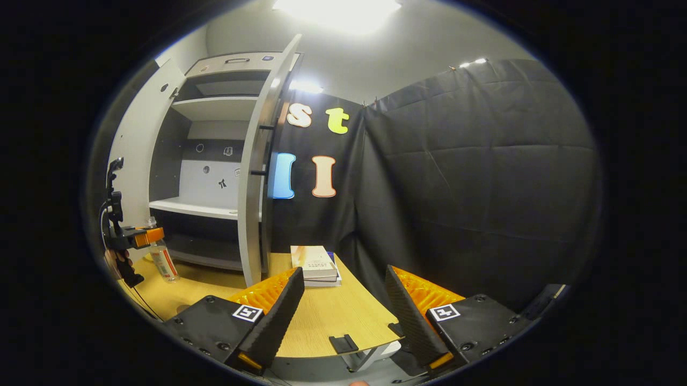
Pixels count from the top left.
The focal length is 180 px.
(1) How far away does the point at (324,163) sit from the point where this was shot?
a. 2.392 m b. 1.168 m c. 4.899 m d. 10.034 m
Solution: b. 1.168 m
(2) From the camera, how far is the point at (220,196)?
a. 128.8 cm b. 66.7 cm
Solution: b. 66.7 cm
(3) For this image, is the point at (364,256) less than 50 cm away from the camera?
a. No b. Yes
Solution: a. No
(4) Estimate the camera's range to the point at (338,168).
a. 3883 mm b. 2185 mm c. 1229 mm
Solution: c. 1229 mm
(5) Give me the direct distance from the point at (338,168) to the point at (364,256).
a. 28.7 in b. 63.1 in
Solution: a. 28.7 in
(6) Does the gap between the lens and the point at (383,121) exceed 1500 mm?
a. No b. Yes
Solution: a. No
